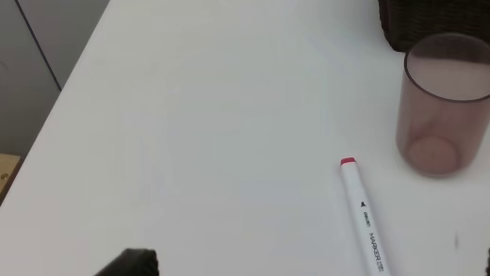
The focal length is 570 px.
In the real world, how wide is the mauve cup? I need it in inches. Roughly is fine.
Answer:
2 inches
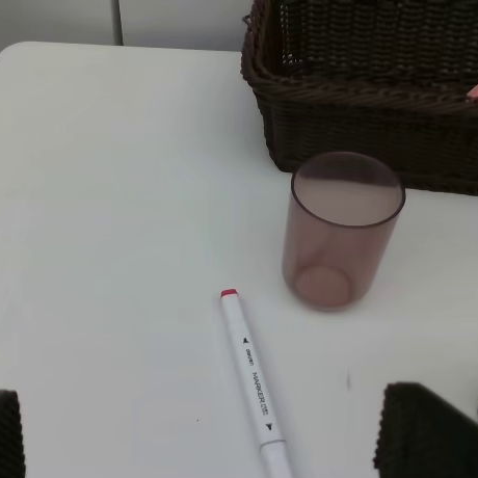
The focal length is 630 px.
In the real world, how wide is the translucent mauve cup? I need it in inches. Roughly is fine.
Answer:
2 inches
